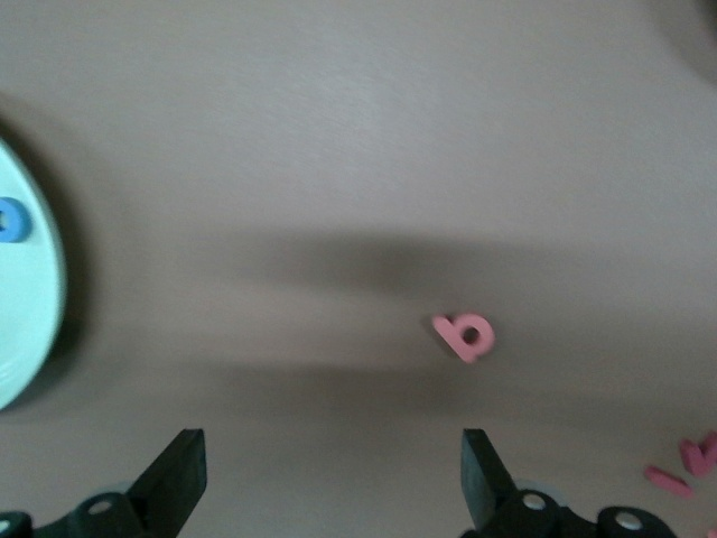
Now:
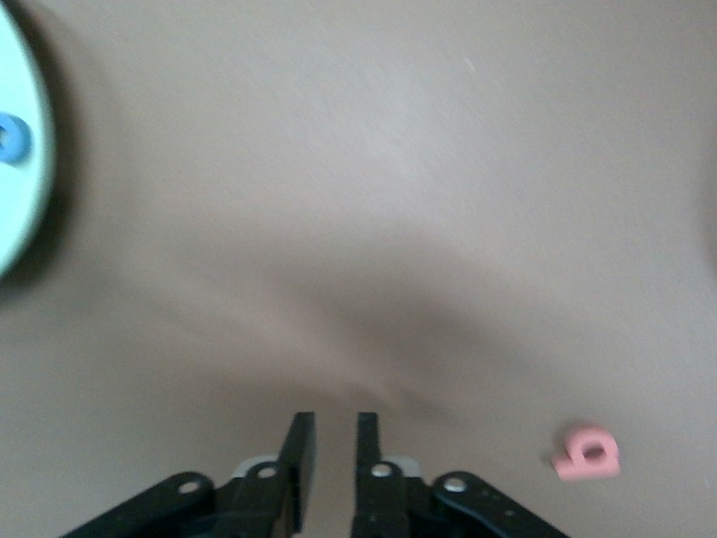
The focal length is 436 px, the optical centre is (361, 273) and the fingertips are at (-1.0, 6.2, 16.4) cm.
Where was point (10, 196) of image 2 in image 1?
[29, 272]
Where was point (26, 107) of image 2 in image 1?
[11, 185]
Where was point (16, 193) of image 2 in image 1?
[34, 267]
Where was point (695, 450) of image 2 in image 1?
out of view
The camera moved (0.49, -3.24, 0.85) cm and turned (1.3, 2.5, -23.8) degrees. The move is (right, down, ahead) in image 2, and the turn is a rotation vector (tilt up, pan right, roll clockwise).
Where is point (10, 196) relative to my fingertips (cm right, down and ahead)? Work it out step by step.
Match in image 1: (29, 272)
Lens distortion: small
Corrected for the turn = (29, 272) rotated by (-1.3, -2.5, 23.8) degrees = (27, 140)
Parallax in y = 140 - 196 = -56 px
Pixels from centre = 140 - 273 = -133 px
Depth = (focal length × move down - pixels from centre × move ahead) / parallax = (436 × (-3.24) - (-133) × 0.85) / (-56) = (-1412.64 - (-113.05)) / (-56) = -1299.59 / (-56) = 23.2 cm
Right of the camera ≈ -18.9 cm
Down from the camera ≈ -4.2 cm
Offset = (right, down, depth) - fingertips = (-18.9, -4.2, 23.2) - (-1.0, 6.2, 16.4) = (-17.9, -10.4, 6.8) cm
If I closed now, would that point be between the fingertips? no
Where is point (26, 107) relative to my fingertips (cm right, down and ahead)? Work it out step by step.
Match in image 1: (11, 185)
Lens distortion: small
Corrected for the turn = (11, 185) rotated by (-1.3, -2.5, 23.8) degrees = (48, 51)
Parallax in y = 51 - 107 = -56 px
Pixels from centre = 51 - 273 = -222 px
Depth = (focal length × move down - pixels from centre × move ahead) / parallax = (436 × (-3.24) - (-222) × 0.85) / (-56) = (-1412.64 - (-188.7)) / (-56) = -1223.94 / (-56) = 21.9 cm
Right of the camera ≈ -17.1 cm
Down from the camera ≈ -8.4 cm
Offset = (right, down, depth) - fingertips = (-17.1, -8.4, 21.9) - (-1.0, 6.2, 16.4) = (-16.1, -14.6, 5.5) cm
If I closed now, would that point be between the fingertips? no
